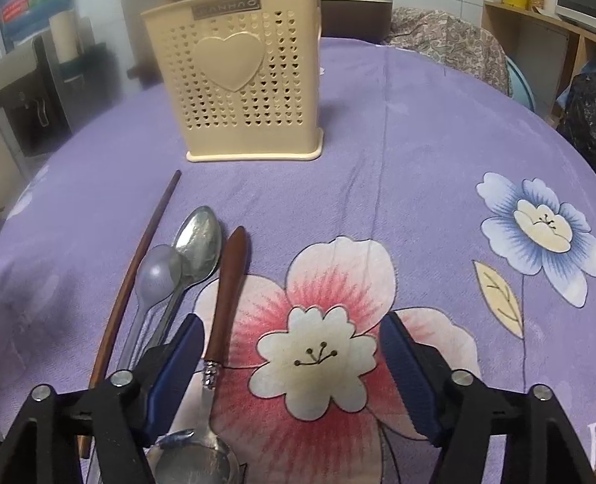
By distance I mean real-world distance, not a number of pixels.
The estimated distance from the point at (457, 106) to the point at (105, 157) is 46.3 centimeters.
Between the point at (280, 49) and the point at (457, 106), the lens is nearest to the point at (280, 49).
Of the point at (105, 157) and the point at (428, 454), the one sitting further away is the point at (105, 157).
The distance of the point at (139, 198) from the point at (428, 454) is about 28.5 centimeters.
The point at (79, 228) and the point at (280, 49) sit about 23.2 centimeters from each other.
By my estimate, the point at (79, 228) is 22.7 centimeters from the camera.
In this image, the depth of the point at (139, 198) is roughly 24.7 centimeters.
